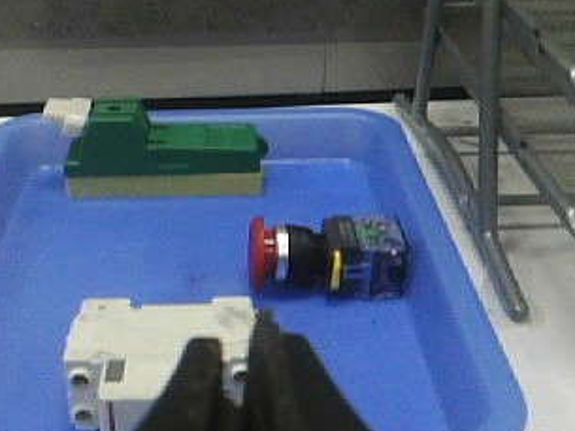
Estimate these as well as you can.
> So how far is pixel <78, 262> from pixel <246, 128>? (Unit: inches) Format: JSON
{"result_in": 5.6}
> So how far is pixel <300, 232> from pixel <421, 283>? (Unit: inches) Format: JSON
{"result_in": 2.5}
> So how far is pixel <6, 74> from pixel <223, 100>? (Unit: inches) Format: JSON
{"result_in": 6.3}
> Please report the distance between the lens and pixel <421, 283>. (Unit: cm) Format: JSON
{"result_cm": 44.7}
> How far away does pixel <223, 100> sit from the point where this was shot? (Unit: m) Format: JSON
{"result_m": 0.693}
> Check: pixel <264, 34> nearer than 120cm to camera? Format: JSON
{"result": true}
